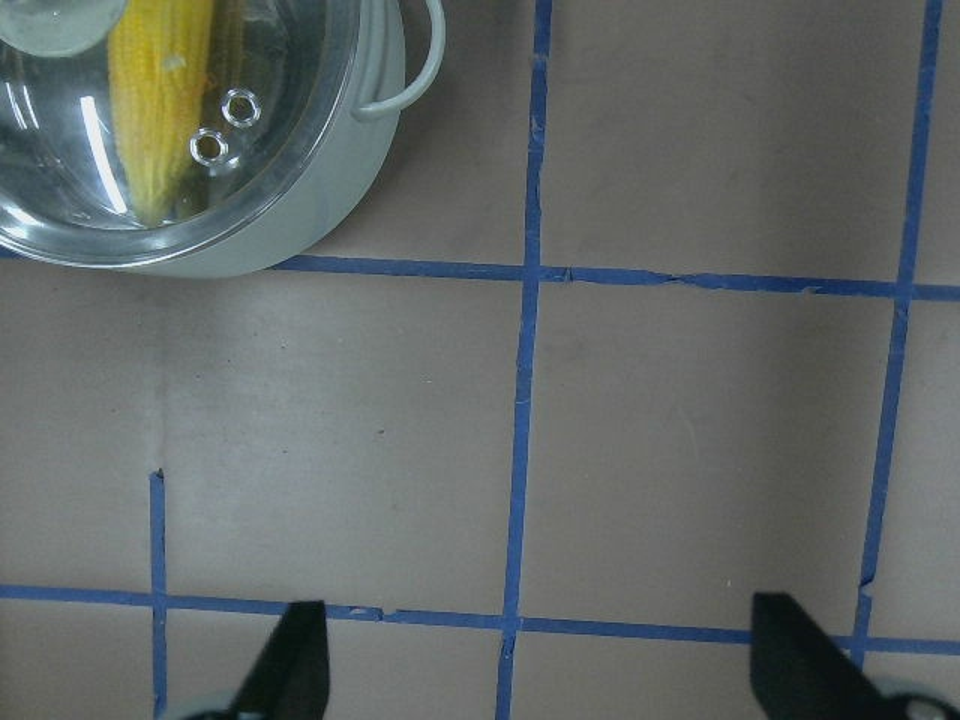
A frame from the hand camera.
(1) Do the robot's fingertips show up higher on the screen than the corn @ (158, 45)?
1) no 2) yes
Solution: 1)
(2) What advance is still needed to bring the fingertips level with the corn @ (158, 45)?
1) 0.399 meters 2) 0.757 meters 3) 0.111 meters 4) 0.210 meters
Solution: 4)
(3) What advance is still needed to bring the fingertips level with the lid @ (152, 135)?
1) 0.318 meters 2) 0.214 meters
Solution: 2)
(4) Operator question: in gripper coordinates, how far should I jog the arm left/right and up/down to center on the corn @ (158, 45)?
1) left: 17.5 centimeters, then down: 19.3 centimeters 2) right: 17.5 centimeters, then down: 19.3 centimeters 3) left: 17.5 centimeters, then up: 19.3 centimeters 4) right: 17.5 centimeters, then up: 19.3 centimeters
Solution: 3)
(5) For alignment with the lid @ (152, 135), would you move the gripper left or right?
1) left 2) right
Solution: 1)
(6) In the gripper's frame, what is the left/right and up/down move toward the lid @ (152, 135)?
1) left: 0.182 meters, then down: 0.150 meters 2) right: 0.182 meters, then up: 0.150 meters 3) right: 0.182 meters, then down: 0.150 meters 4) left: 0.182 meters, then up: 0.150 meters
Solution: 4)
